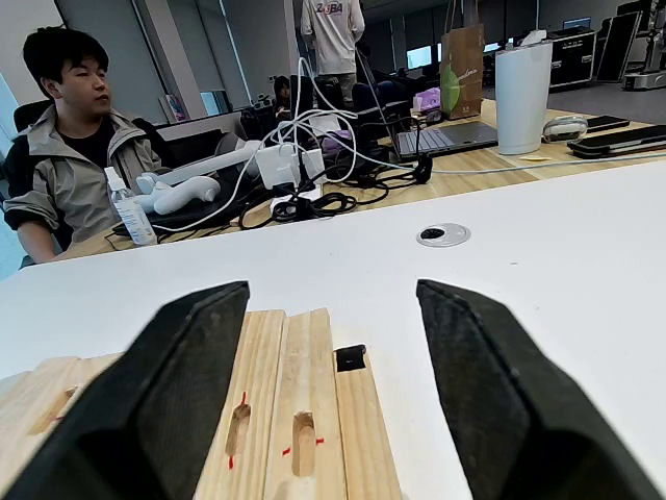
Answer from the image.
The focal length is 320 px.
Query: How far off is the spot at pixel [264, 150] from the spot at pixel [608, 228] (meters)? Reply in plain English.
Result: Somewhere around 0.541 meters.
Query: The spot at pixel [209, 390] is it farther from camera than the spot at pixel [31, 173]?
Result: nope
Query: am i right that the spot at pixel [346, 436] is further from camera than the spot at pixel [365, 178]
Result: nope
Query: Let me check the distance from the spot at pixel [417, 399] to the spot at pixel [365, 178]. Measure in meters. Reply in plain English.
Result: About 0.503 meters apart.
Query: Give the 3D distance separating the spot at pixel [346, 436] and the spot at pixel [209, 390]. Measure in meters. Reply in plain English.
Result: It comes to 0.104 meters.
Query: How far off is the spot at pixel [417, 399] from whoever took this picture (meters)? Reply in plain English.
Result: The depth is 0.188 meters.
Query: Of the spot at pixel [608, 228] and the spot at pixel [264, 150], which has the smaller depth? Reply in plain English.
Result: The closer one is the spot at pixel [608, 228].
